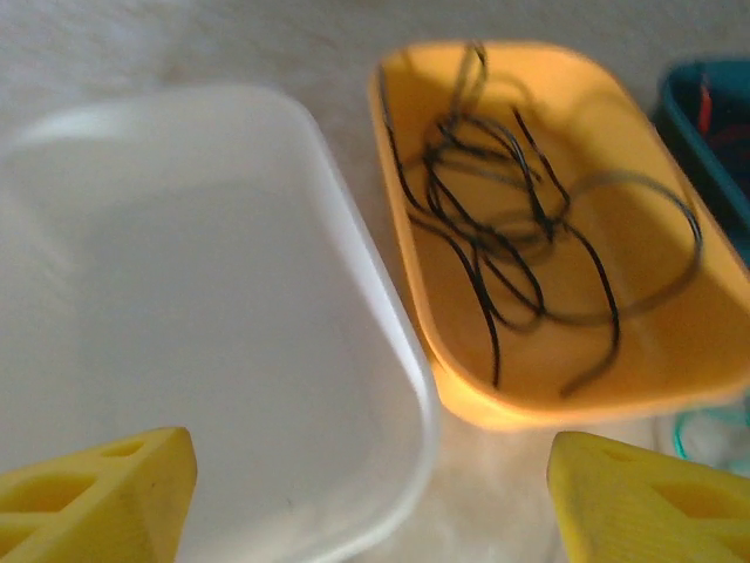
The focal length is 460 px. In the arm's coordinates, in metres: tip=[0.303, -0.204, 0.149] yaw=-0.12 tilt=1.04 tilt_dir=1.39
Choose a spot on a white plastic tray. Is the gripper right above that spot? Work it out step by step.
White plastic tray: pixel (211, 306)
Where the gripper would land: (335, 525)
Offset right in the image ≈ -0.074 m
Offset up in the image ≈ 0.107 m
Image right, in the arm's axes = (cos(yaw), sin(yaw)) = (cos(-0.12), sin(-0.12)) = (0.993, -0.120)
Image up, in the arm's axes = (-sin(yaw), cos(yaw)) = (0.120, 0.993)
Move = offset right × image right + offset up × image up = -0.074 × (0.993, -0.120) + 0.107 × (0.120, 0.993) = (-0.061, 0.115) m
Target = tip + move = (0.303, -0.204) + (-0.061, 0.115) = (0.242, -0.089) m
Distance to move = √((-0.061)² + 0.115²) = 0.130 m
Lined up (within 0.02 m)? 0.130 ≥ 0.02, so no
